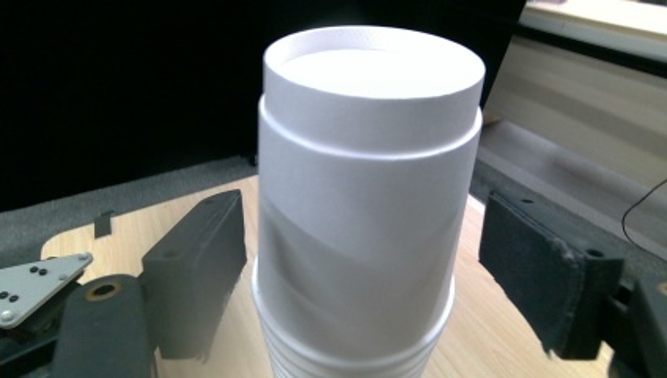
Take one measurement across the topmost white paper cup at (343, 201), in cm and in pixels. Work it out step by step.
True span ≈ 6.0 cm
Edges: (258, 199), (464, 206)
Apparent span = √((464 - 258)² + (206 - 199)²) = 206 px
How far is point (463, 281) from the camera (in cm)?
43.1
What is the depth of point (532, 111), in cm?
155.2
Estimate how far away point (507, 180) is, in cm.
177.2
